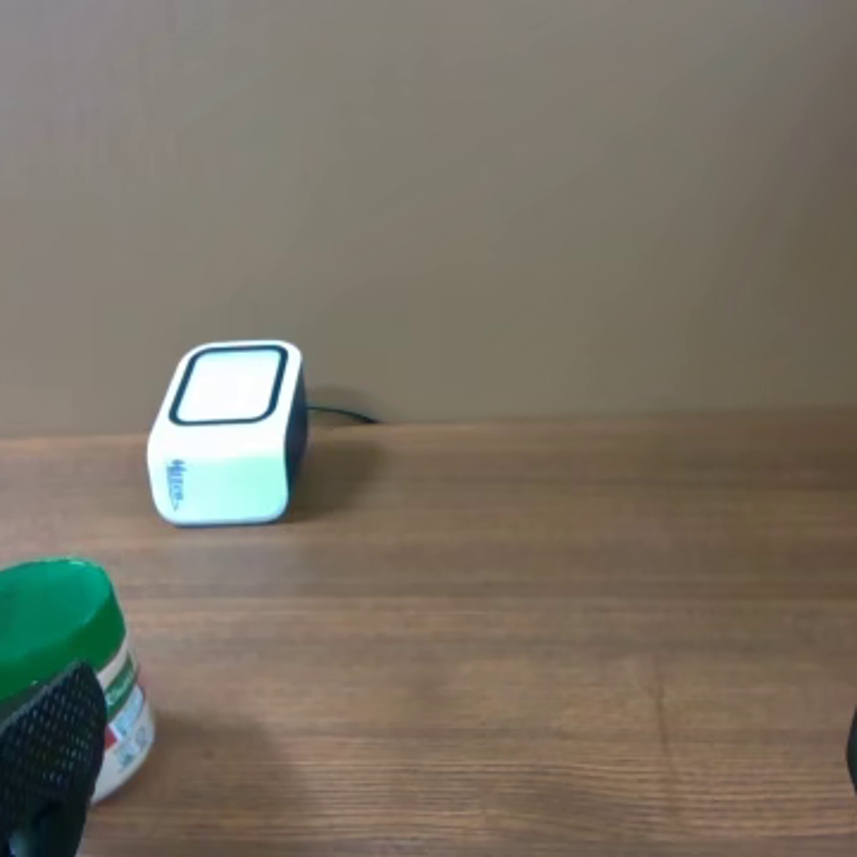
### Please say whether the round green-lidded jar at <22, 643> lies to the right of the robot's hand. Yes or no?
No.

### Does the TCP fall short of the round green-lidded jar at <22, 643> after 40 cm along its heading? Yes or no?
No.

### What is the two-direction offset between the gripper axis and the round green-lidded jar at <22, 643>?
Left by 16.6 cm, down by 11.5 cm.

